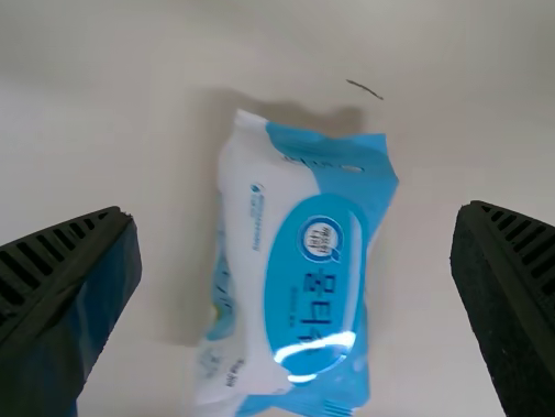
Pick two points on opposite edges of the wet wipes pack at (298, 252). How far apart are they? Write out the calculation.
True span ≈ 13.1 cm
Opposite edges: (281, 407), (313, 131)
Apparent span = sqrt((313 - 281)^2 + (407 - 131)^2) = 278 px
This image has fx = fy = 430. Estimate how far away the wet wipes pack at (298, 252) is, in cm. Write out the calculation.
Depth = focal length * true span / apparent span = 430 * 13.1 / 278 = 20.3 cm
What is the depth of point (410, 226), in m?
0.256
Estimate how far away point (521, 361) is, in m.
0.075
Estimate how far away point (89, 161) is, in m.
0.199
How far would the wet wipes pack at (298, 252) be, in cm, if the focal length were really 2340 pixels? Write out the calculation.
Depth = focal length * true span / apparent span = 2340 * 13.1 / 278 = 110.3 cm
